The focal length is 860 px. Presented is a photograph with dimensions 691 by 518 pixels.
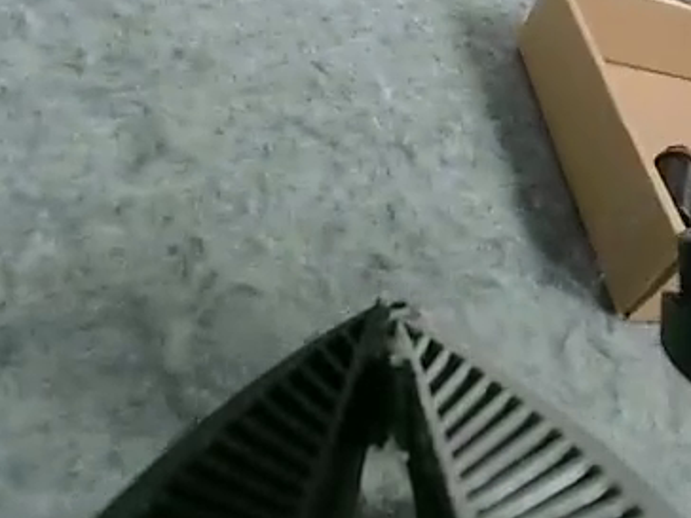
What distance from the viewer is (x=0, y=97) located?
24.6cm

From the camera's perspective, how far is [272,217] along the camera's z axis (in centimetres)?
25.2

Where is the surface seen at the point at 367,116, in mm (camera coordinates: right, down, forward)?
(7, -49, 294)

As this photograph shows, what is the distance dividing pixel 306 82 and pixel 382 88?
0.096 ft

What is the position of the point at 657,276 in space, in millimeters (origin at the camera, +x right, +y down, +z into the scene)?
(99, 6, 264)

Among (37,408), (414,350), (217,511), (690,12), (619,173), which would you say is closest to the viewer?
(217,511)

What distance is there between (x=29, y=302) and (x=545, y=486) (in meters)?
0.154

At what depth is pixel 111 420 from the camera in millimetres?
202

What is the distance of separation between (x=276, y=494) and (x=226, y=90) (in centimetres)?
20.1

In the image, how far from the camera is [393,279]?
0.830 ft

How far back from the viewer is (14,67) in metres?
0.255

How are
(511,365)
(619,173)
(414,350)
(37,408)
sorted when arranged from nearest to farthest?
(414,350), (37,408), (511,365), (619,173)

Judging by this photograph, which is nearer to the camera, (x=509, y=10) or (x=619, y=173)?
(x=619, y=173)

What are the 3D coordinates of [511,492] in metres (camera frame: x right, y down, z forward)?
(0.018, 0.025, 0.093)

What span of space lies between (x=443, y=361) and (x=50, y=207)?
145mm

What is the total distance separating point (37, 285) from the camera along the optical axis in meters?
0.216

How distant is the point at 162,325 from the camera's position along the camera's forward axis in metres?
0.220

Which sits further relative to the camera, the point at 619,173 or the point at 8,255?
the point at 619,173

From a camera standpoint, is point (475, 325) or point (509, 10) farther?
point (509, 10)

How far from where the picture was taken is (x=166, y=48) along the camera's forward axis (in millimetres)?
281

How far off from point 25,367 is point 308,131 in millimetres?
117

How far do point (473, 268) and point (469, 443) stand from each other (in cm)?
16.8

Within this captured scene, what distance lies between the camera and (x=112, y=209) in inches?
9.31
